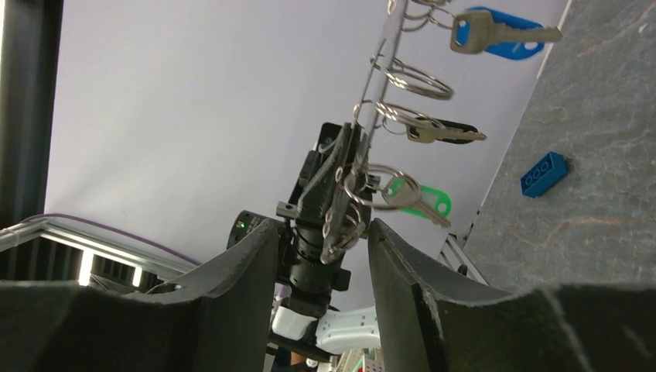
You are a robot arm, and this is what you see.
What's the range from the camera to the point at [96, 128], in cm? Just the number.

74.0

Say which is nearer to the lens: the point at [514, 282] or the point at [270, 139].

point at [514, 282]

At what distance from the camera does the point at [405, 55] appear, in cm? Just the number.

66.0

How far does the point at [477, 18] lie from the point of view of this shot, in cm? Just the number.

15.4

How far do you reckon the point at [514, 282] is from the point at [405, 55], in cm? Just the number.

45.2

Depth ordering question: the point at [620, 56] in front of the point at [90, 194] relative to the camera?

Yes.

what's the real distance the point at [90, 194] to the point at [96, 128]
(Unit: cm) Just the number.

16.1

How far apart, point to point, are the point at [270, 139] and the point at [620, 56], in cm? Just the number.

57.6

